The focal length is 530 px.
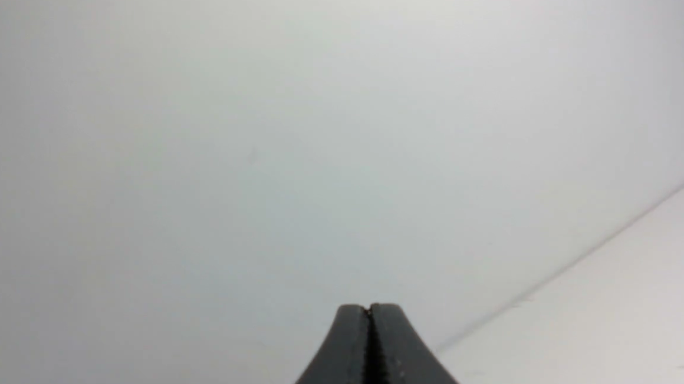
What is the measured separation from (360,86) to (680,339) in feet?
1.400

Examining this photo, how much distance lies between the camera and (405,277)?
0.691 meters

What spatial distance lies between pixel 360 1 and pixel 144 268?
374mm

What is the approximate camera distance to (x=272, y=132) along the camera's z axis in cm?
59.0

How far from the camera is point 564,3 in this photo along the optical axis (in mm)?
700

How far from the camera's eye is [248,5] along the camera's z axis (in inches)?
21.89

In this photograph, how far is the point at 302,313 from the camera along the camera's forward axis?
639 millimetres

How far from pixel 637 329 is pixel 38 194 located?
647mm

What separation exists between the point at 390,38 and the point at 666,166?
17.88 inches

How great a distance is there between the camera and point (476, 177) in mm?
701

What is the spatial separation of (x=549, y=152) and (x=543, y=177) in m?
0.035

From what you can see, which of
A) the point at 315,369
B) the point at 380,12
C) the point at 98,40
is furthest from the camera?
the point at 380,12

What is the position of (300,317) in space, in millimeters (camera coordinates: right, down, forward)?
(-50, 151, 640)

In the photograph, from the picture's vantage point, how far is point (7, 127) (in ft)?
1.663

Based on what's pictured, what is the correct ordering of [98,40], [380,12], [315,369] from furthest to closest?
[380,12] > [98,40] > [315,369]

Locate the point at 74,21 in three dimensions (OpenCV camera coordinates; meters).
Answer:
(-0.248, -0.159, 0.509)

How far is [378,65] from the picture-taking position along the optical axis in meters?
0.622

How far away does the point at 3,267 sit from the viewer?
20.94 inches

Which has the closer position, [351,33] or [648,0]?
[351,33]

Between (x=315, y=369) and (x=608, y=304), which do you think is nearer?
(x=315, y=369)

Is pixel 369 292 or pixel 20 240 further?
pixel 369 292

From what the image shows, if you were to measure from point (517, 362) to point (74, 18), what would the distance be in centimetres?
67.0

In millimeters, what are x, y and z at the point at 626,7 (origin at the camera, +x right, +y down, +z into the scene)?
(381, -247, 717)
